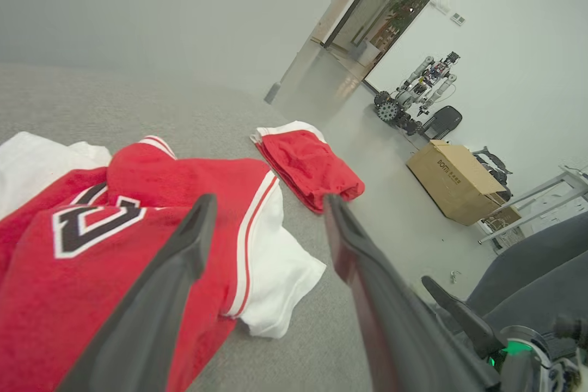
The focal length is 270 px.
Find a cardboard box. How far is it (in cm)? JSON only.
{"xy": [459, 183], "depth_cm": 185.8}
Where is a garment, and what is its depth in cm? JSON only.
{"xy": [316, 173], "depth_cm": 38.9}
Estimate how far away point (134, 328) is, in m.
0.060
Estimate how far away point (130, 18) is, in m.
0.586
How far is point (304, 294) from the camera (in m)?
0.266
